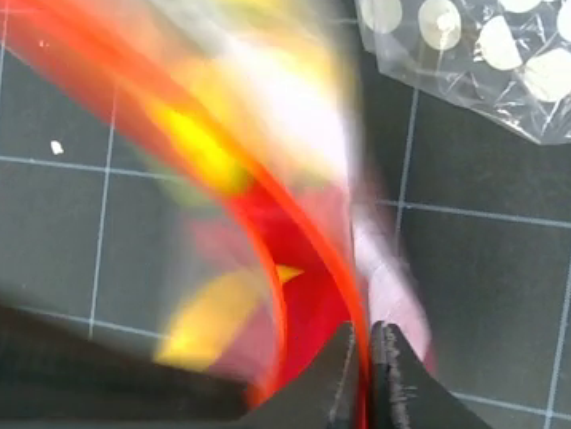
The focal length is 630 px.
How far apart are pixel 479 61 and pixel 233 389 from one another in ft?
0.934

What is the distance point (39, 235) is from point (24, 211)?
0.072 ft

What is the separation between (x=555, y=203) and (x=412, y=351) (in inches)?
9.95

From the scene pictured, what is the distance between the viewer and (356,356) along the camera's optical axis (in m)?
0.124

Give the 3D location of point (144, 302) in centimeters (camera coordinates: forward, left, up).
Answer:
(44.6, 9.6, -6.1)

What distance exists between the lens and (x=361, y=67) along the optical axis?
0.389 metres

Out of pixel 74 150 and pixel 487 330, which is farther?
pixel 74 150

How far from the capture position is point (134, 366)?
12.4 cm

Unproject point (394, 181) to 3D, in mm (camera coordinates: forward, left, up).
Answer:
(377, -67, 20)

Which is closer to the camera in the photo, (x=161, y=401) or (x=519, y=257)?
(x=161, y=401)

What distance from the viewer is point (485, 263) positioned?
1.154 ft

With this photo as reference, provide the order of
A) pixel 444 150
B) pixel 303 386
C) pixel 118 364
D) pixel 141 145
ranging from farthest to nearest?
pixel 141 145 > pixel 444 150 > pixel 118 364 > pixel 303 386

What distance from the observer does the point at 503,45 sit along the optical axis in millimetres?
352

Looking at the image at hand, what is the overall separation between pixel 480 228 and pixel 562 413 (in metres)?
0.116

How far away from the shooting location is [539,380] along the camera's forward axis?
0.335m

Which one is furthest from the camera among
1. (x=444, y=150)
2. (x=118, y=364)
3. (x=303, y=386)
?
(x=444, y=150)

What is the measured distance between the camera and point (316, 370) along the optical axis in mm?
109

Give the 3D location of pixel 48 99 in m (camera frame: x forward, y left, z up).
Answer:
(0.486, 0.168, 0.082)

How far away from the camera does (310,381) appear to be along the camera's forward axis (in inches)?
4.06

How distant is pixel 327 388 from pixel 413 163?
0.288m

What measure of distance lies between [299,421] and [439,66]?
0.319 m

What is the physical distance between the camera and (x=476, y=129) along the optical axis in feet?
1.175

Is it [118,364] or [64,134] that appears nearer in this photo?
[118,364]
